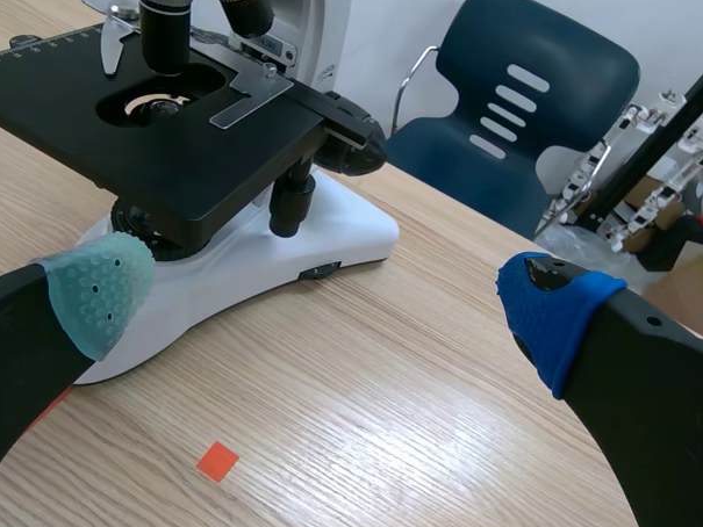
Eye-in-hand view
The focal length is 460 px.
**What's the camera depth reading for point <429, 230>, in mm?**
509 millimetres

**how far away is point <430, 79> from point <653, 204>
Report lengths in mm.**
1033 millimetres

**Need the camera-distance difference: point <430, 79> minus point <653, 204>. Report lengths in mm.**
-430 millimetres

